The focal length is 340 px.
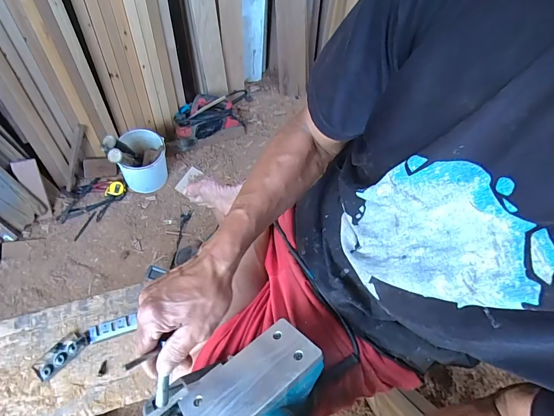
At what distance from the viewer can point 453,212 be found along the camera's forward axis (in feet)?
0.977

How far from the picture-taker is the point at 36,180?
3.673ft

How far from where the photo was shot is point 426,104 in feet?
0.880

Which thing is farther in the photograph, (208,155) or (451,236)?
(208,155)

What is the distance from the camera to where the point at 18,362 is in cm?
51.4

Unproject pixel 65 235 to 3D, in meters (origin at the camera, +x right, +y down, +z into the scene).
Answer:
(-0.785, 0.101, 1.166)

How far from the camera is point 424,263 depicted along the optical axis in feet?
1.094

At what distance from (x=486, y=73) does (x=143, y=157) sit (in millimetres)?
1245

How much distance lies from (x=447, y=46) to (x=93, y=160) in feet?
4.273

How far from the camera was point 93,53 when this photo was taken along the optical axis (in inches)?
40.51

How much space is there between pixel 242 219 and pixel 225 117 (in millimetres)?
1082

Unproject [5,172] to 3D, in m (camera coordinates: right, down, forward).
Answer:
(-0.929, -0.121, 1.045)

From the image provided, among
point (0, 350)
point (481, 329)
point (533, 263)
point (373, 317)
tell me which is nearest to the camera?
point (533, 263)

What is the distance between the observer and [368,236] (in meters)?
0.398

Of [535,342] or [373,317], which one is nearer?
[535,342]

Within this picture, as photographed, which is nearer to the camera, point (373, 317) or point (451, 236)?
point (451, 236)

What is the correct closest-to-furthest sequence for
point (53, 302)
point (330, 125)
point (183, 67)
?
point (330, 125), point (53, 302), point (183, 67)

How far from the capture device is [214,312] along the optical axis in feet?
1.083

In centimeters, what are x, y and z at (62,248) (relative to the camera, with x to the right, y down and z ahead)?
(-78.1, 14.9, 114.1)

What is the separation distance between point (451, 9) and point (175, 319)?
0.320m

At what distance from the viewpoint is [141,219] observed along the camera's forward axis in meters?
1.261

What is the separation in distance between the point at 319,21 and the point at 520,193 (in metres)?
1.800

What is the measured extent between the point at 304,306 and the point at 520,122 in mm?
345
